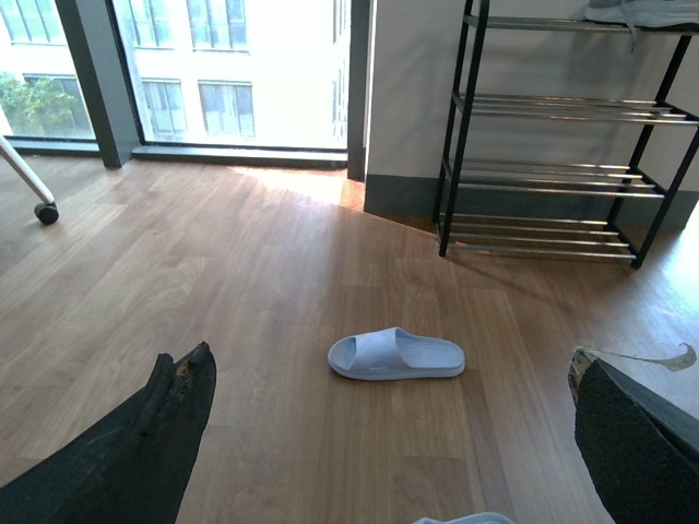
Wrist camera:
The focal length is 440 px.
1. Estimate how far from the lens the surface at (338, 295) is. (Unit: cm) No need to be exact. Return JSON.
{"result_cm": 95}
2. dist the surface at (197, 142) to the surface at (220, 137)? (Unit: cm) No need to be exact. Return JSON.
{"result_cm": 10}
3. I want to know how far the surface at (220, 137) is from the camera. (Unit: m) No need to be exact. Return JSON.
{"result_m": 1.73}
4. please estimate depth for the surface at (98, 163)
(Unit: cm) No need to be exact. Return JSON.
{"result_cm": 169}
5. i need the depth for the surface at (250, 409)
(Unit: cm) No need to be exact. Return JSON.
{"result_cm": 70}
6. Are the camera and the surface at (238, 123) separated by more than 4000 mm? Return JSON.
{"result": false}
